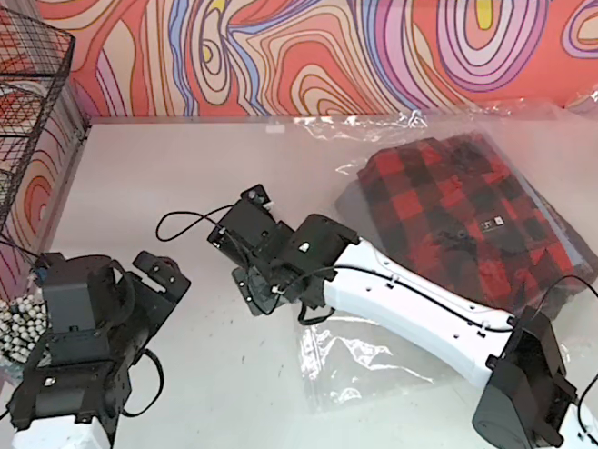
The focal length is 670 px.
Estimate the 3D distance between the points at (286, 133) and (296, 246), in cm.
46.9
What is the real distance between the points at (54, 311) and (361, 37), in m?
0.714
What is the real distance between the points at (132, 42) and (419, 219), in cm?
58.4
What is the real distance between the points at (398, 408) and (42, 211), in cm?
70.3
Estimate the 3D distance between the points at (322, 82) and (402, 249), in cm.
38.6
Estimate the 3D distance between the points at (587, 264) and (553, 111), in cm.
30.1
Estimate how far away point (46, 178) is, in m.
1.170
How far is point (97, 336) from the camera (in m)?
0.595
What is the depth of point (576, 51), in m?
1.167
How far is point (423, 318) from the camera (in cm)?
62.3
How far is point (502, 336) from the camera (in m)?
0.602
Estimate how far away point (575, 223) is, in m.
1.064
